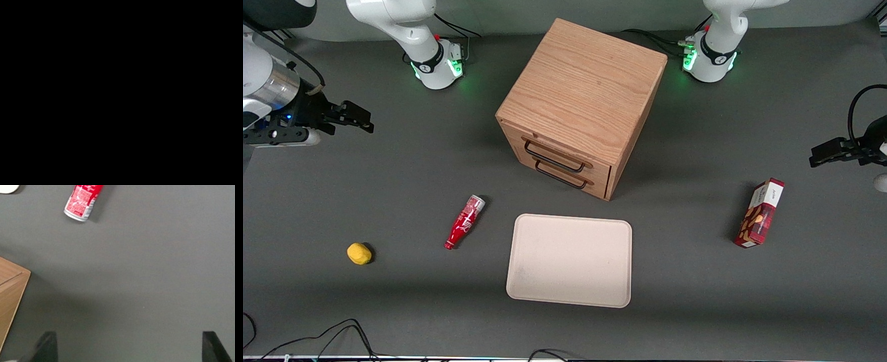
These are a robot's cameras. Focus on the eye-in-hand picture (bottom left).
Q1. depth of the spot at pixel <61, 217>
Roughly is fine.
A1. I'd estimate 569 millimeters.

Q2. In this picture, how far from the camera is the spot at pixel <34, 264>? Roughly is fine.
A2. It's roughly 612 millimeters from the lens.

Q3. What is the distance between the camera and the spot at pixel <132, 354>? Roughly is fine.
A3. That's 655 millimeters.

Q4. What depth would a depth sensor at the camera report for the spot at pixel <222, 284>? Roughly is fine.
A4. Estimated at 567 millimeters.

